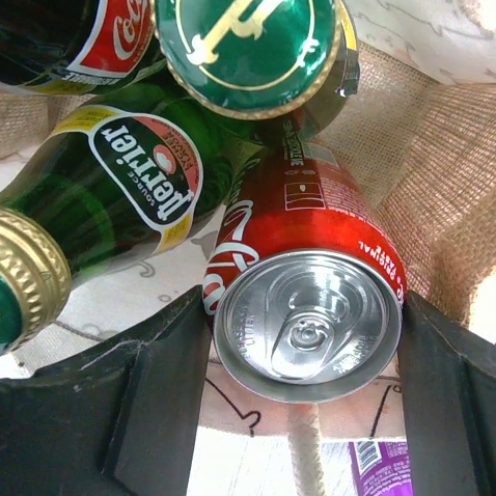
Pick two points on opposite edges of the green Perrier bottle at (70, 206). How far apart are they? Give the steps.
True size ≈ 3.9 cm
Edges: (36, 152), (111, 270)
Size in the image = √((111 − 36)² + (270 − 152)²) = 140 px
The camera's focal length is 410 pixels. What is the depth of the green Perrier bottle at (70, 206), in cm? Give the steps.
Depth = focal length × true size ÷ size in the image = 410 × 3.9 ÷ 140 = 11.4 cm
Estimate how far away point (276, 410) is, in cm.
13.4
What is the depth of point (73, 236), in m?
0.096
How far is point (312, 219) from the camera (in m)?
0.112
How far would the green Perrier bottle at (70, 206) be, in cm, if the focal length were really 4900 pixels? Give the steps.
Depth = focal length × true size ÷ size in the image = 4900 × 3.9 ÷ 140 = 136.5 cm
